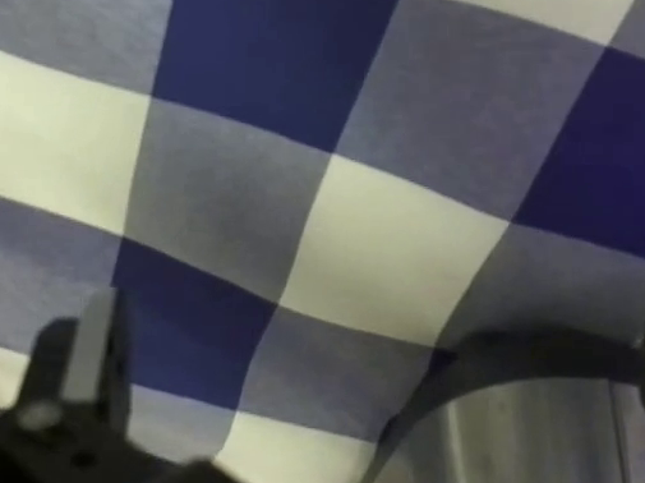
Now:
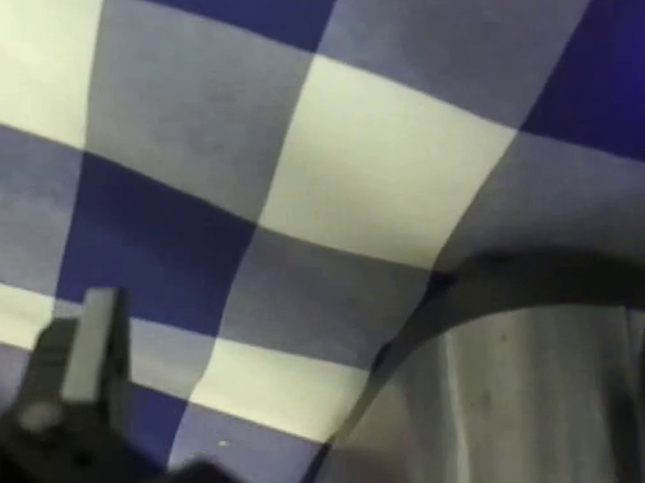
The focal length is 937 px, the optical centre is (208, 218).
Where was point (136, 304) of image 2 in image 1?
[161, 379]
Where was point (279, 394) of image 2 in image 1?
[292, 467]
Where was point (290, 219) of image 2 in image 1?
[307, 300]
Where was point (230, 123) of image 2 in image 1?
[256, 213]
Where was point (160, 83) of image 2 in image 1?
[195, 177]
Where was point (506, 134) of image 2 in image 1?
[500, 225]
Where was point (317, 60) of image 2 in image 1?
[334, 159]
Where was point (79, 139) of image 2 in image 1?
[119, 227]
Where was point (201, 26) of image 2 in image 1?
[233, 128]
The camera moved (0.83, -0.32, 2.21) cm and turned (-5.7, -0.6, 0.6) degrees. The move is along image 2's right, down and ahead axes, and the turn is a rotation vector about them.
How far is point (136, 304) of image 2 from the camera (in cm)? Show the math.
Match in image 1: (161, 379)
Lens distortion: small
Corrected for the turn = (161, 379) rotated by (5.7, 0.6, -0.6) degrees = (173, 285)
Shift in x = 173 − 136 = 37 px
Pixels from centre = 173 − 208 = -35 px
Depth = (focal length × move right − pixels from centre × move ahead) ÷ shift = (937 × 0.83 − (-35) × 2.21) ÷ 37 = (777.71 − (-77.35)) ÷ 37 = 855.06 ÷ 37 = 23.1 cm
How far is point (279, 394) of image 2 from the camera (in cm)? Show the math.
Match in image 1: (292, 467)
Lens distortion: small
Corrected for the turn = (292, 467) rotated by (5.7, 0.6, -0.6) degrees = (302, 369)
Shift in y = 369 − 394 = -25 px
Pixels from centre = 369 − 218 = 151 px
Depth = (focal length × move down − pixels from centre × move ahead) ÷ shift = (937 × (-0.32) − 151 × 2.21) ÷ (-25) = (-299.84 − 333.71) ÷ (-25) = -633.55 ÷ (-25) = 25.3 cm
